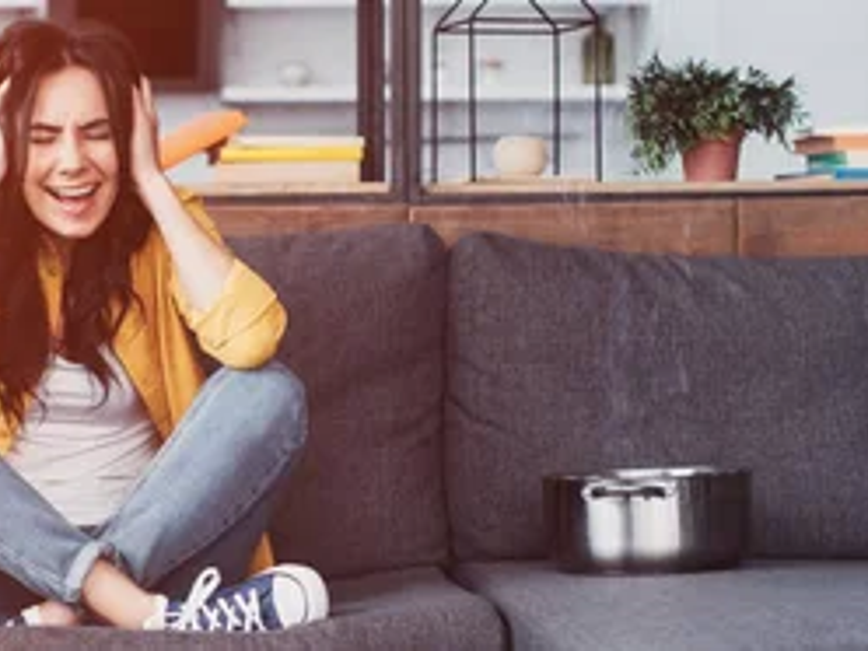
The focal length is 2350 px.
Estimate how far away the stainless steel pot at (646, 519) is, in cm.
268.0
